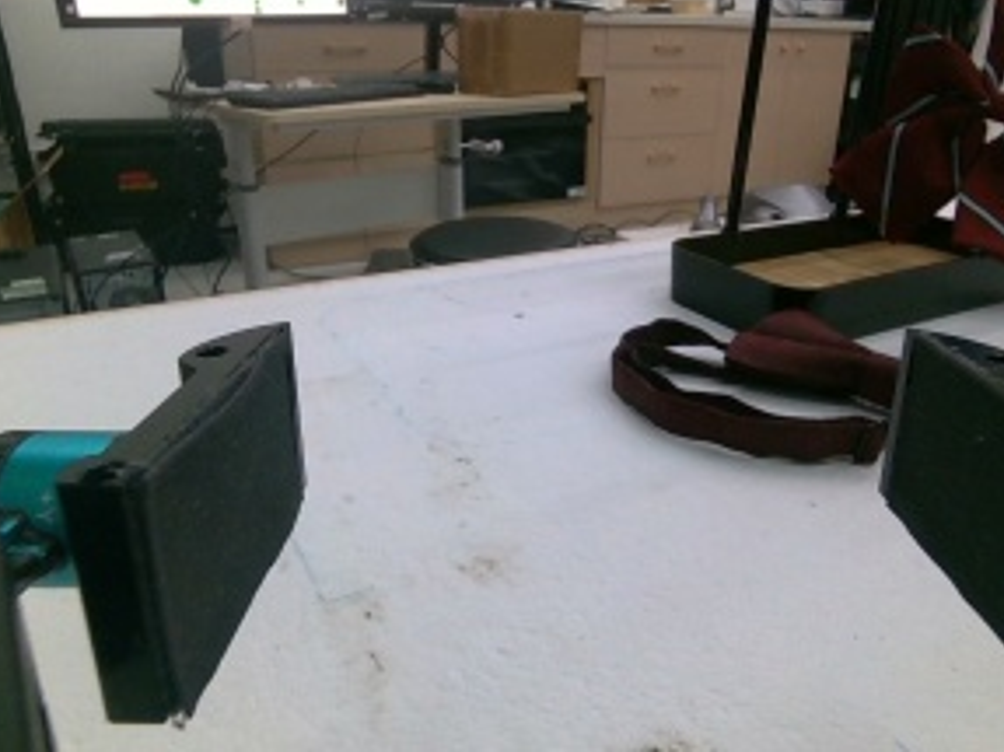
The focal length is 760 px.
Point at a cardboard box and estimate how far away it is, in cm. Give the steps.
Pixel: (519, 43)
Endpoints: (463, 52), (578, 52)
Apparent span = 578 - 463 = 115 px
Physical span: about 25.6 cm
Distance from the camera = focal length * physical span / apparent span = 760 * 25.6 / 115 = 169.2 cm
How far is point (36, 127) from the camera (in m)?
2.586
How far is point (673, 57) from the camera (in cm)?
295.5
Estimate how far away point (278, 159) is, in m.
2.422
